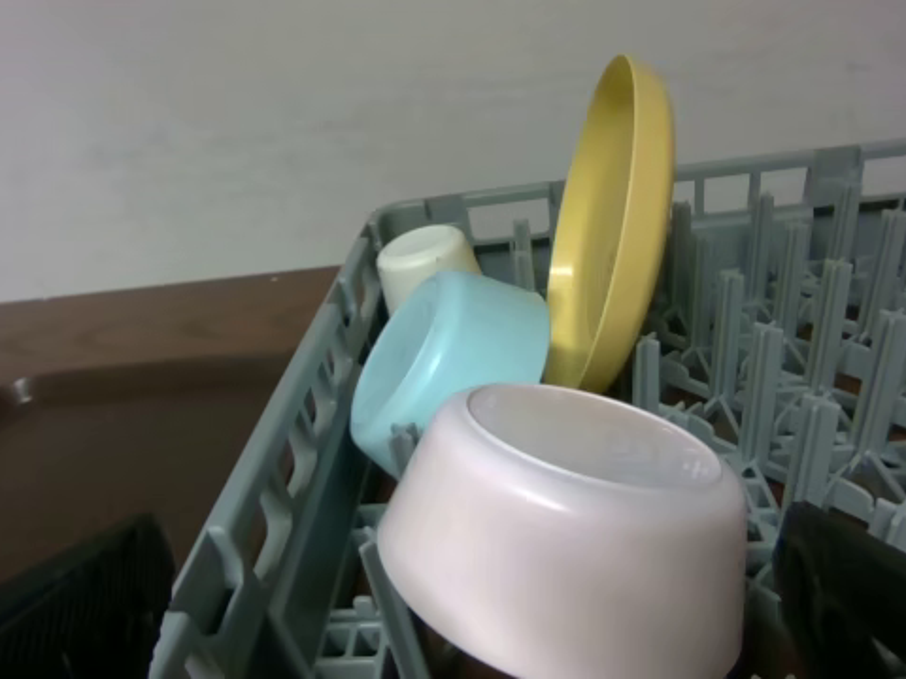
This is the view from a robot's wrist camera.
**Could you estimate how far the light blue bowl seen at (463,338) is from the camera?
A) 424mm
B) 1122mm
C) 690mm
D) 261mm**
D)

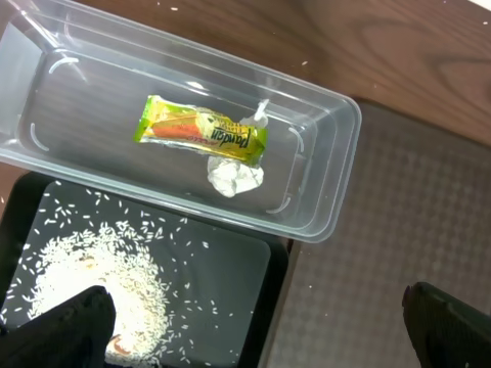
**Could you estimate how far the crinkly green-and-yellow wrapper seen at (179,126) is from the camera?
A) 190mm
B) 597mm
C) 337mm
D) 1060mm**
C)

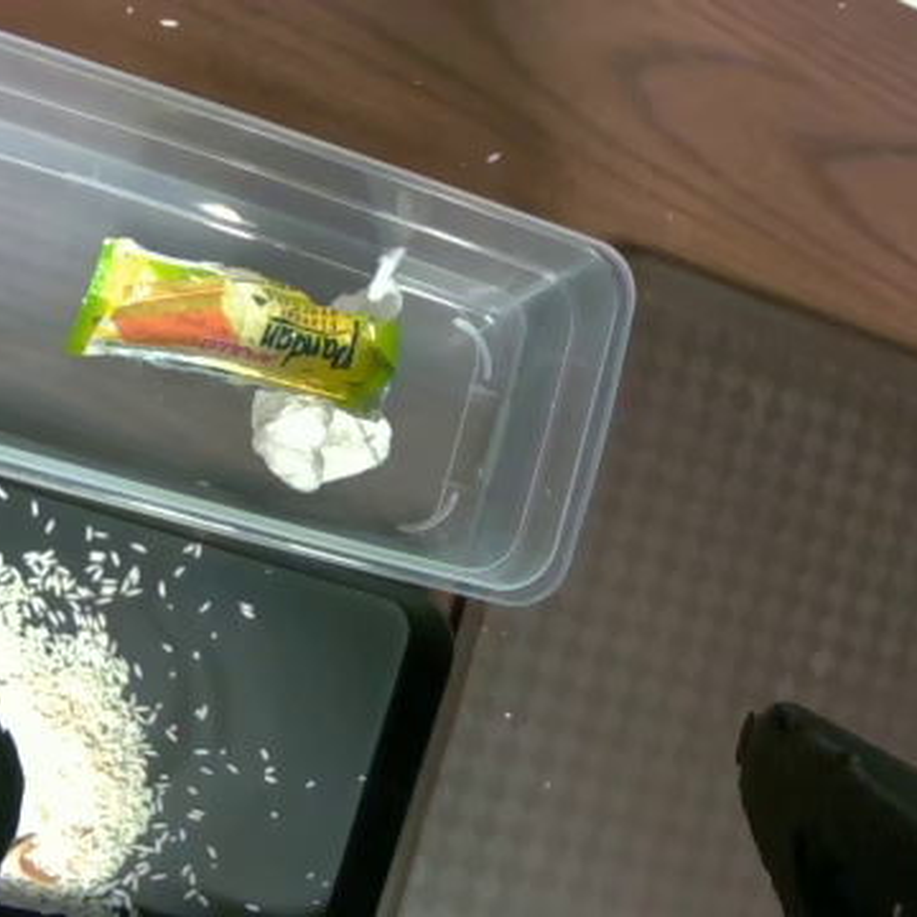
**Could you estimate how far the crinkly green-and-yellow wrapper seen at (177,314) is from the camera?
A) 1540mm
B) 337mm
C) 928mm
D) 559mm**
B)

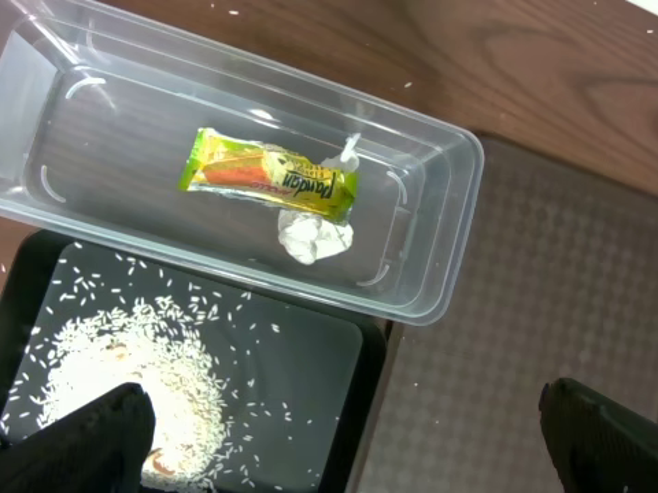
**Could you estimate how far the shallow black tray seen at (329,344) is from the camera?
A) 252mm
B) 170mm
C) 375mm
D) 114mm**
C)

